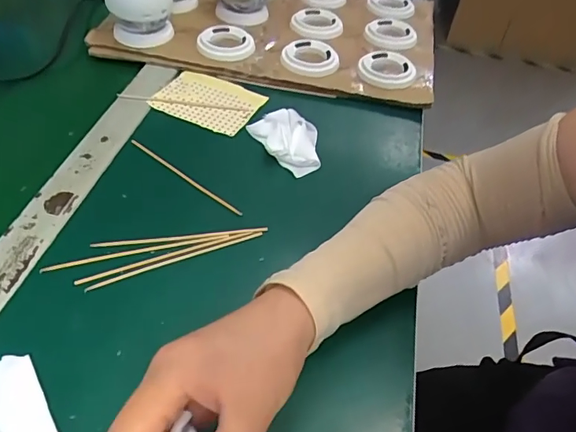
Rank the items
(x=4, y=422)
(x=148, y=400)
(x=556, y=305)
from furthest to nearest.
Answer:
(x=556, y=305)
(x=4, y=422)
(x=148, y=400)

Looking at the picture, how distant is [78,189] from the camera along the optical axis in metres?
0.428

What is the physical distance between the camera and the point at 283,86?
57.9 centimetres

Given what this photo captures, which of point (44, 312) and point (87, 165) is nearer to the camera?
point (44, 312)

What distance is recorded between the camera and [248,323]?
0.761ft

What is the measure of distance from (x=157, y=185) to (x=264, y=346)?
26.0cm

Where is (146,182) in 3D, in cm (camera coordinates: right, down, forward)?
(-13.3, -3.1, 44.0)

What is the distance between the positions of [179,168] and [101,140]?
9.2cm

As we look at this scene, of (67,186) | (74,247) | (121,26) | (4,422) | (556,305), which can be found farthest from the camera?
(556,305)

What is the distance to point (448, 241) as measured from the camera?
0.338 meters

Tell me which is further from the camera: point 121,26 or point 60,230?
point 121,26

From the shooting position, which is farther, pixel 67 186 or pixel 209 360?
pixel 67 186

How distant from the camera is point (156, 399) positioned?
19.8cm

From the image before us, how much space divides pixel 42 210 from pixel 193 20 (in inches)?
16.00

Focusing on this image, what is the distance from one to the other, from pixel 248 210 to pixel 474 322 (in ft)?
3.594

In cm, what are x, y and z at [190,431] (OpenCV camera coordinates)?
(-4.6, 10.1, 21.8)

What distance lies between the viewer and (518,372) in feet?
1.736

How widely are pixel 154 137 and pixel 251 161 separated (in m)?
0.104

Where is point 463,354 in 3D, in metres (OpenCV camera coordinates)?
(0.501, 0.396, 1.348)

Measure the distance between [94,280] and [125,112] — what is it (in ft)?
0.766

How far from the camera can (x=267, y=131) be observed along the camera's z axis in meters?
0.498

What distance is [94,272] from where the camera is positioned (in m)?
0.364

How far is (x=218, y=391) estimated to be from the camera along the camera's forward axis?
0.675ft
